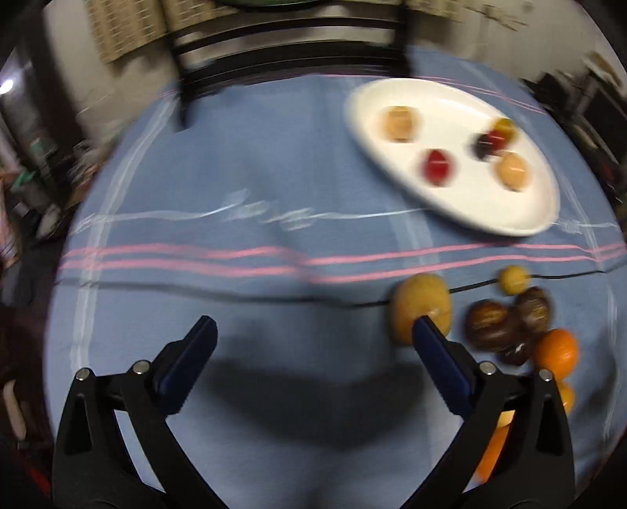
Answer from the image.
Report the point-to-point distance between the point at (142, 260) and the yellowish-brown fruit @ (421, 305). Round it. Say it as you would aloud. eight inches
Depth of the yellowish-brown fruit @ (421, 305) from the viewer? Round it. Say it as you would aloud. five inches
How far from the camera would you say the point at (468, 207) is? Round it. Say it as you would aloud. seven inches
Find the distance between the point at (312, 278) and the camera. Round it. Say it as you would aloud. six inches
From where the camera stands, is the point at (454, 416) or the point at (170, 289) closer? the point at (454, 416)
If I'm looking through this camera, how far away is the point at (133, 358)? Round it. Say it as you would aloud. five inches
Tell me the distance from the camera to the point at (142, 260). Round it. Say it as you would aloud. seven inches
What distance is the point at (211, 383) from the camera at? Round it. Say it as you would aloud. five inches
